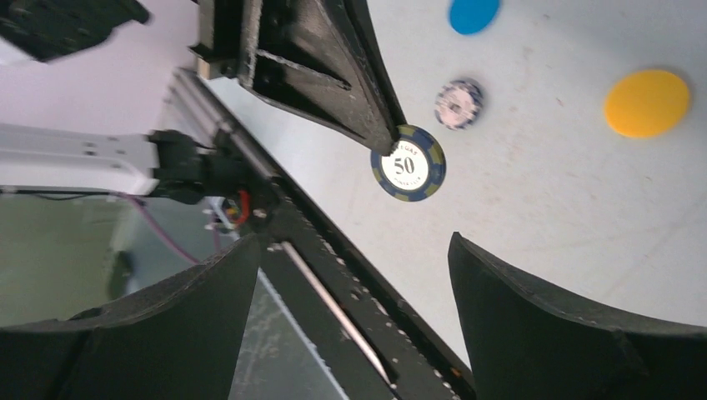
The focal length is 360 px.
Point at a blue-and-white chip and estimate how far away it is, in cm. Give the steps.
Pixel: (460, 97)
Opposite edges: (459, 80), (459, 128)
Size in pixels = 128 - 80 = 48 px
Actual size ≈ 4.8 cm
Distance from the camera = focal length · actual size / size in pixels = 360 · 4.8 / 48 = 36.0 cm
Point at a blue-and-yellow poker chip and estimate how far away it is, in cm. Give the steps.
Pixel: (411, 171)
Opposite edges: (394, 148), (435, 191)
Size in pixels = √((435 - 394)² + (191 - 148)²) = 59 px
Actual size ≈ 2.8 cm
Distance from the camera = focal length · actual size / size in pixels = 360 · 2.8 / 59 = 17.1 cm
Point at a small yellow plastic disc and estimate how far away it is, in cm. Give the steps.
Pixel: (646, 106)
Opposite edges: (647, 70), (647, 137)
Size in pixels = 137 - 70 = 67 px
Actual size ≈ 5.0 cm
Distance from the camera = focal length · actual size / size in pixels = 360 · 5.0 / 67 = 26.9 cm
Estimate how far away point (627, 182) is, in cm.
27.4
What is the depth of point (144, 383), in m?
0.066
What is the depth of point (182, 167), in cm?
45.7
